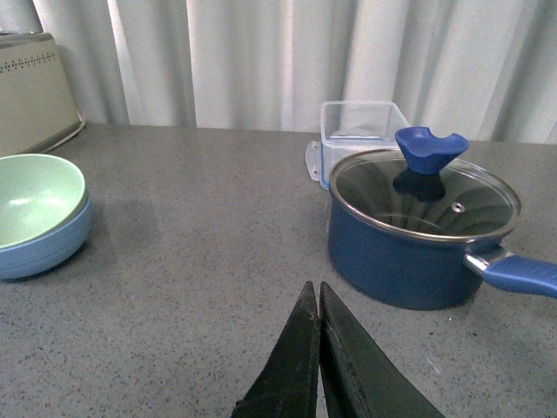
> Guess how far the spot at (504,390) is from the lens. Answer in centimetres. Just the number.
25
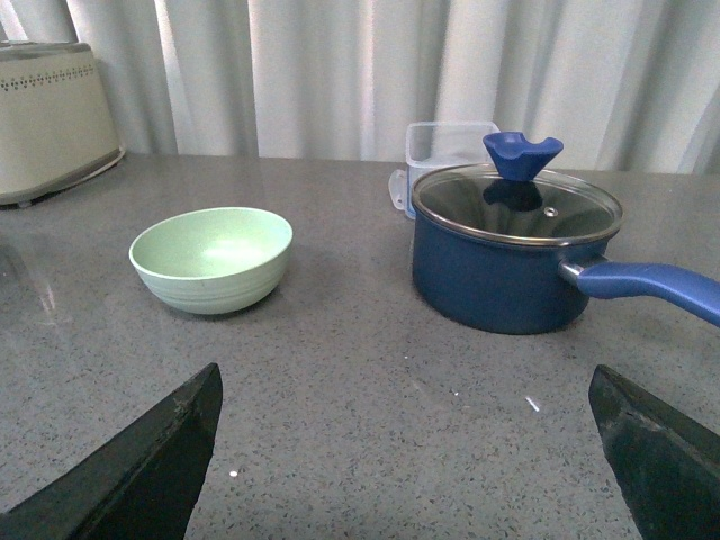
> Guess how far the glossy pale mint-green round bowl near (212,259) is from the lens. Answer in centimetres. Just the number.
44
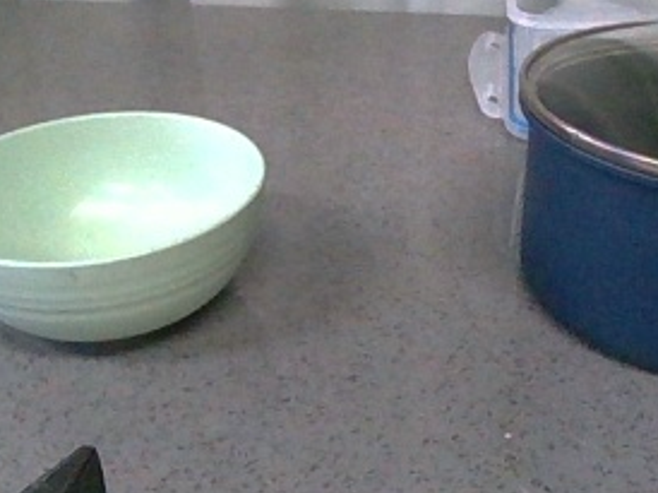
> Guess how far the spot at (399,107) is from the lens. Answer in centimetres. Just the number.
59
